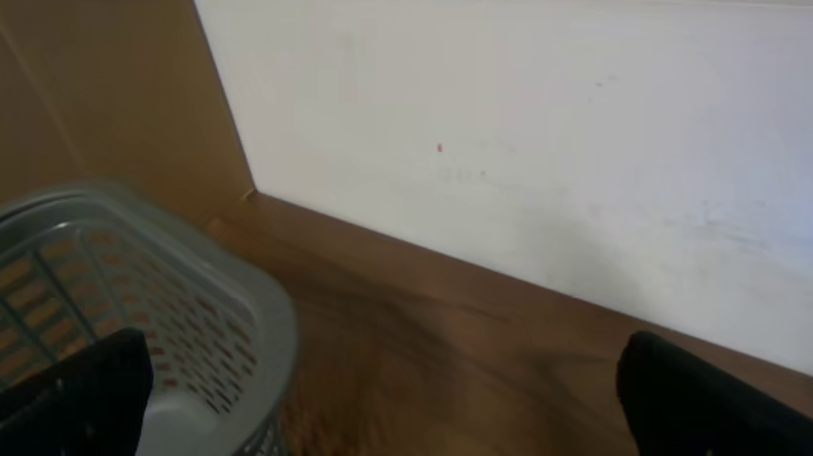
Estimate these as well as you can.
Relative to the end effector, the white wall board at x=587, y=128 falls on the right.
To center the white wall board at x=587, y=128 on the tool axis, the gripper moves 7.7 inches to the right and 3.4 inches down.
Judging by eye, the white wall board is 18.2 inches from the camera.
